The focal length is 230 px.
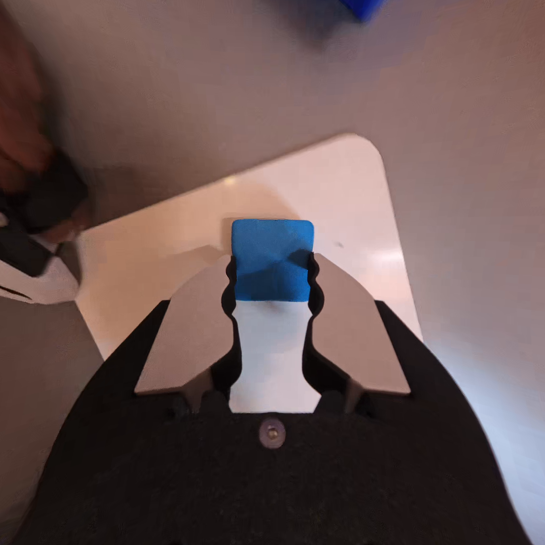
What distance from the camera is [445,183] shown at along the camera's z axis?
15.2 centimetres

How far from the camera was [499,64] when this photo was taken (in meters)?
0.140

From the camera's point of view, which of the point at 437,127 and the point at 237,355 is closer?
the point at 237,355

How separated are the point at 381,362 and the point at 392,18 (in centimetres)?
19.4

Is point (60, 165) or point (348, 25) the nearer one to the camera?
point (60, 165)

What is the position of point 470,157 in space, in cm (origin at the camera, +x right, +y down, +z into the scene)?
(12.9, -7.5, 14.9)

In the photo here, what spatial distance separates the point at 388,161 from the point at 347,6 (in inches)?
3.53

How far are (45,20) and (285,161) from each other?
0.165 meters

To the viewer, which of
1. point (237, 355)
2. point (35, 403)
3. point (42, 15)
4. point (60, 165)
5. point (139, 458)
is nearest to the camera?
point (139, 458)

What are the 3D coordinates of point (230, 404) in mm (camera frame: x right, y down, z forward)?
(-33, 103, 178)

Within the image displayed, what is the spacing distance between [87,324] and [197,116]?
16.5 cm

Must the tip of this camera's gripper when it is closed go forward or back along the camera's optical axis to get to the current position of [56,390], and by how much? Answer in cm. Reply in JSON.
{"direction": "forward", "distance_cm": 3.3}

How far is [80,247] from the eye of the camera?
159 mm

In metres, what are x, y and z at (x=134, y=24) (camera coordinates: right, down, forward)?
(-0.083, -0.149, 0.137)

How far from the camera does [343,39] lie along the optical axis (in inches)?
5.44

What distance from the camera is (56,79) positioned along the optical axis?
0.142 metres

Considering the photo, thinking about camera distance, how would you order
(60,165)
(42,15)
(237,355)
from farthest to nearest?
(42,15), (60,165), (237,355)

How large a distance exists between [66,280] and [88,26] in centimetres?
15.3

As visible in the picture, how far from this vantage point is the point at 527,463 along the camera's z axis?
0.188 meters

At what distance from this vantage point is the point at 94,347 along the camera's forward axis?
17.1 cm

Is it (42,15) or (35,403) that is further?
(35,403)

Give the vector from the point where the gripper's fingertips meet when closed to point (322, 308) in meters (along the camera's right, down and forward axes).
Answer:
(0.020, 0.022, -0.056)

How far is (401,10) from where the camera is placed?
0.135 metres

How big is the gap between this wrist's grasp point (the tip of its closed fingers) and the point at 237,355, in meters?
0.080

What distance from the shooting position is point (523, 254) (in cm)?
15.9

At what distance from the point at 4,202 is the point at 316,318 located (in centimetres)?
12.5

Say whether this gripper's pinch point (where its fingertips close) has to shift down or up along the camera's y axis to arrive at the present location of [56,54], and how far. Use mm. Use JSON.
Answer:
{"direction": "up", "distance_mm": 125}
